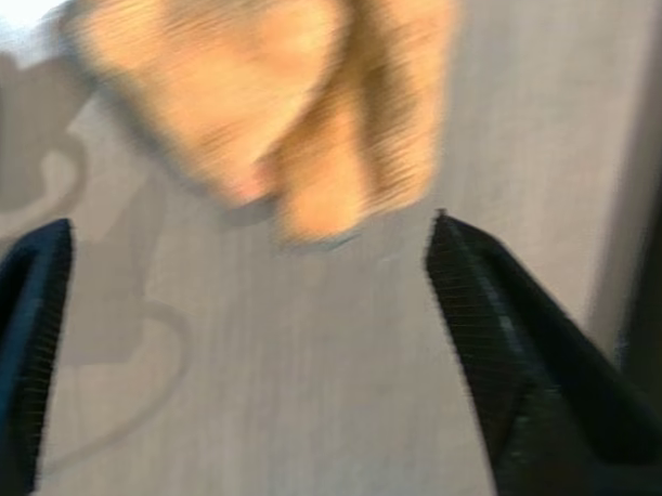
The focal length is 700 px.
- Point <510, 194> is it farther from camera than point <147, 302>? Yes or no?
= yes
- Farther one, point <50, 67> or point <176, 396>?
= point <176, 396>
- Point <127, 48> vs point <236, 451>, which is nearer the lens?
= point <127, 48>
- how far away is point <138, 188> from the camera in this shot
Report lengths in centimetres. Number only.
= 27
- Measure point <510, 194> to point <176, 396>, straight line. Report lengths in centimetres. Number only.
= 20
